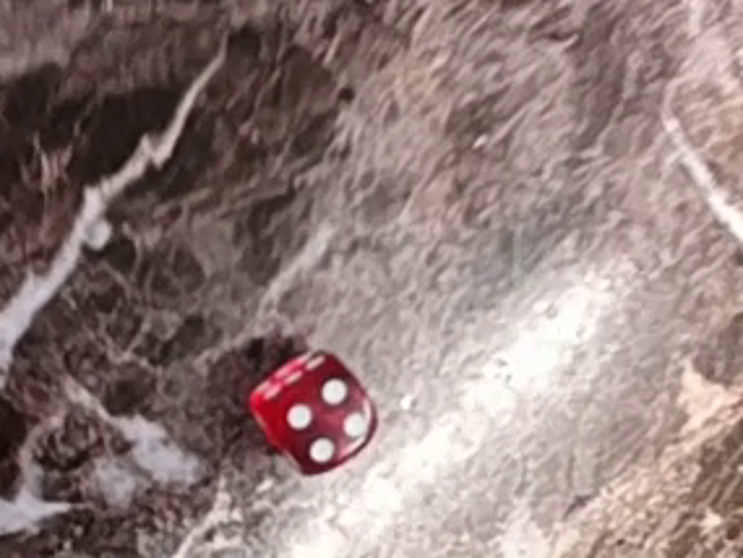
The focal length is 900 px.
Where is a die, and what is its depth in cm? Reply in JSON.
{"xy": [314, 410], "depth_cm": 13.9}
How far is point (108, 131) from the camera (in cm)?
14.9
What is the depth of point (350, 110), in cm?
16.2
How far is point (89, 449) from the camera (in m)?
0.144
